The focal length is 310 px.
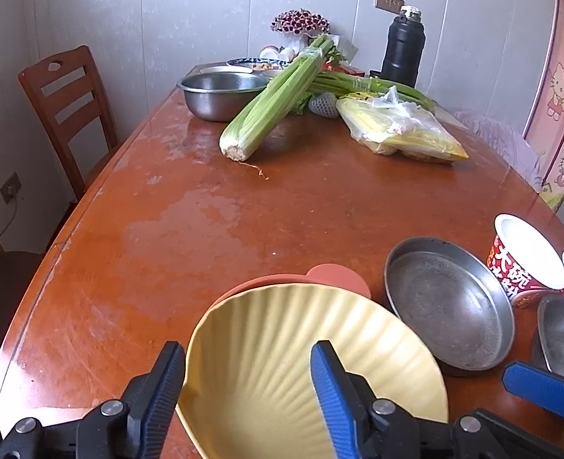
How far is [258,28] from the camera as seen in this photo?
3.122 feet

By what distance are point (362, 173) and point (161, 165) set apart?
0.861 ft

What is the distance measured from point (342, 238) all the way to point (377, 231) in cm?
4.4

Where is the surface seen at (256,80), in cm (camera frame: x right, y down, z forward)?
(-4.1, -27.9, 52.0)

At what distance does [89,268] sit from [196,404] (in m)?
0.165

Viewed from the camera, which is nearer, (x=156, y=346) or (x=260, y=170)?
(x=156, y=346)

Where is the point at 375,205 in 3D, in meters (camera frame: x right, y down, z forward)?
(0.108, -0.029, 0.342)

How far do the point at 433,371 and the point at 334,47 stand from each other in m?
0.619

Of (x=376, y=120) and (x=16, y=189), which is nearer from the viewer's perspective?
(x=376, y=120)

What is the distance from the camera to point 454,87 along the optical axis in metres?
1.142

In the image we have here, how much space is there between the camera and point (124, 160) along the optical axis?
37.0 cm

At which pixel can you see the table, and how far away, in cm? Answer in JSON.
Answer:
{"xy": [203, 219], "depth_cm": 28.7}

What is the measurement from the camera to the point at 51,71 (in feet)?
2.246

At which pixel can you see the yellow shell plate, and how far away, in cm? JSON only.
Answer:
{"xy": [303, 399], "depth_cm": 15.3}

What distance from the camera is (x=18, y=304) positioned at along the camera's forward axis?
1.533 feet

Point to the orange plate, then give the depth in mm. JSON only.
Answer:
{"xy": [332, 277], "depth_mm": 211}

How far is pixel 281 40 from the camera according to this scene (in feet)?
3.251

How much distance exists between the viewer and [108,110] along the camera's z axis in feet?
3.393

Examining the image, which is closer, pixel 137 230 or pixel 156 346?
pixel 156 346

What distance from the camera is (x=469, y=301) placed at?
0.243 meters
